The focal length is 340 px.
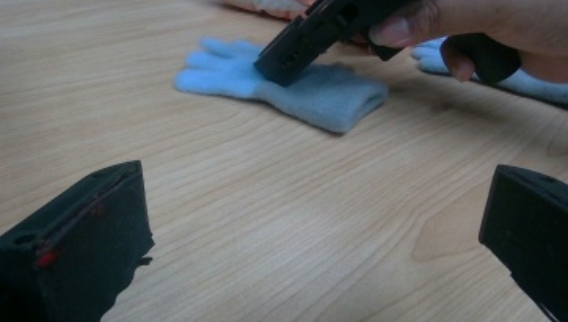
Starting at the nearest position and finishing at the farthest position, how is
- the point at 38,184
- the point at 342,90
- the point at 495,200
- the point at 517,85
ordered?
the point at 495,200
the point at 38,184
the point at 342,90
the point at 517,85

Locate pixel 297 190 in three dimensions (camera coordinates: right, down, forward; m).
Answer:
(0.007, 0.015, 0.168)

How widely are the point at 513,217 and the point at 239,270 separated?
0.095m

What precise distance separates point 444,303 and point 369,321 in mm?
32

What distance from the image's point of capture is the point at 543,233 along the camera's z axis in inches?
2.80

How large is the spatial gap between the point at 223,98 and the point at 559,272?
0.194m

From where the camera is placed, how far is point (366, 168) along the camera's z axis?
0.183 metres

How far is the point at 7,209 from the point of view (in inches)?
5.80

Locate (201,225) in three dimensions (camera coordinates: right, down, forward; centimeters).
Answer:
(-3.6, 2.8, 14.9)

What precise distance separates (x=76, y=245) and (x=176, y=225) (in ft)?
0.294

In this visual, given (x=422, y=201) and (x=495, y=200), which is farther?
(x=422, y=201)

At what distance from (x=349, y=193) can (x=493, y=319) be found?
7.6 centimetres

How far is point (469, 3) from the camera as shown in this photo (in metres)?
0.168

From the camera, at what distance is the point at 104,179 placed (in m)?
0.072

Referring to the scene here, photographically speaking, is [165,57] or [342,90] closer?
[342,90]

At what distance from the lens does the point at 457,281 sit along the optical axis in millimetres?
137

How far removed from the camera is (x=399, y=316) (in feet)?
0.410

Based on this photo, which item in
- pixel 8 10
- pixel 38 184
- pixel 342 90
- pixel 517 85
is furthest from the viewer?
pixel 8 10

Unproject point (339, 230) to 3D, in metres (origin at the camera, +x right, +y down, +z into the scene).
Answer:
(0.025, 0.031, 0.152)

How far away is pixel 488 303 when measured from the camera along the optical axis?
131mm

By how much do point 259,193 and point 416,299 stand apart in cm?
8.1

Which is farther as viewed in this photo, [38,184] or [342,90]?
[342,90]

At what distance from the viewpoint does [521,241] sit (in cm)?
7.7
